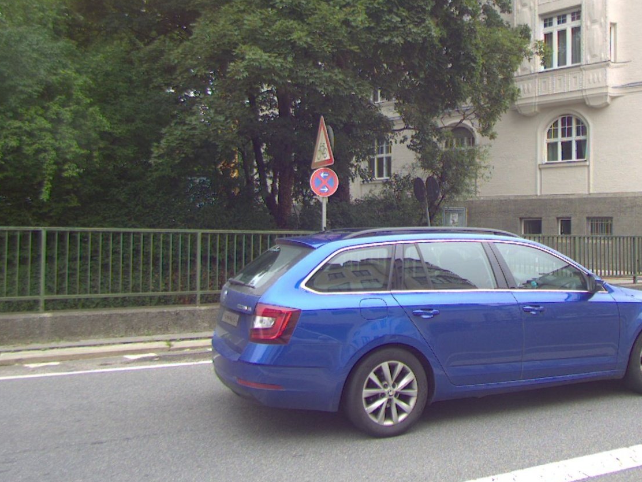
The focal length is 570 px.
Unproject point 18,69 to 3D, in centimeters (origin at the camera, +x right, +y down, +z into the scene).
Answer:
(-563, -311, 1114)

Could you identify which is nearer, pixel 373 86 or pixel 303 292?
pixel 303 292

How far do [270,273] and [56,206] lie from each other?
1008 cm

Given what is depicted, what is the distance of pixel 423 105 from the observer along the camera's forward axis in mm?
12236

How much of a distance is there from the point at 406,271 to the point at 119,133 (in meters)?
11.7

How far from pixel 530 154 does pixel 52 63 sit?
1802 cm

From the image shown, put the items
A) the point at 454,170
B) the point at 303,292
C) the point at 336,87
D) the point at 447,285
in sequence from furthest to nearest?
the point at 454,170, the point at 336,87, the point at 447,285, the point at 303,292

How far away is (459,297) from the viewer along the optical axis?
4.30 metres

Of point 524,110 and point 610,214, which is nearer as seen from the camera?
point 610,214

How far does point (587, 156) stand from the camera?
69.6 ft

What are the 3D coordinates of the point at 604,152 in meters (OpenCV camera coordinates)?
(10.92, -3.26, 20.83)

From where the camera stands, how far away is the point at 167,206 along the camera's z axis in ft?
45.5

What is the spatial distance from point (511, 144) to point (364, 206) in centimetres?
878

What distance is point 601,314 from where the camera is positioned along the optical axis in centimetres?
474

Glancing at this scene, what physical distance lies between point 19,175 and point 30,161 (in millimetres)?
453

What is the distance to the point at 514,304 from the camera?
443 centimetres

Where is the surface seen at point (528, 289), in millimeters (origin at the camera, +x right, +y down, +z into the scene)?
(1706, 384, 4539)

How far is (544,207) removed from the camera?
22.5 m

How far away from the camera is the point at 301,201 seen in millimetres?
16665

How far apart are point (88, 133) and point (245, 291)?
29.4 ft

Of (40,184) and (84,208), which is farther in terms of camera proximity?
(84,208)

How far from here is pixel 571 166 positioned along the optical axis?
71.2 feet

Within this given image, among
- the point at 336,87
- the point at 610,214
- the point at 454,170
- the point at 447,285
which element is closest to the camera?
the point at 447,285
